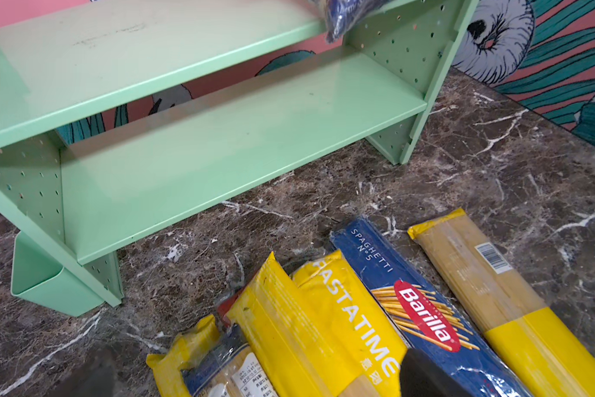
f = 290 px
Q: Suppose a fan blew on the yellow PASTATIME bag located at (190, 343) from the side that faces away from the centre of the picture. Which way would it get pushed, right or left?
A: Right
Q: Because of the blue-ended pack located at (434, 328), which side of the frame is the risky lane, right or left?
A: Right
